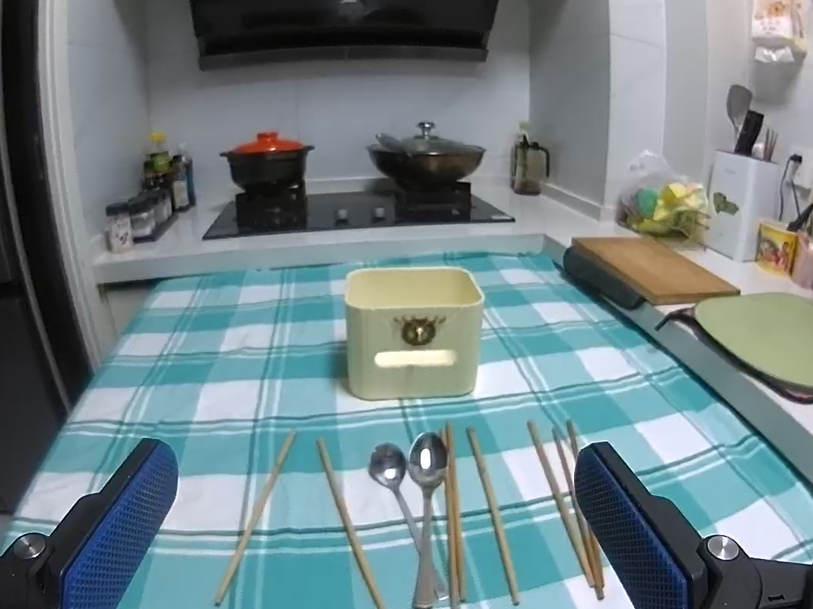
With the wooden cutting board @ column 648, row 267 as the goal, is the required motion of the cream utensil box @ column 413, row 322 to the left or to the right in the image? Right.
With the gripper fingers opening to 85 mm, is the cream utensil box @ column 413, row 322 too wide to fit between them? Yes.
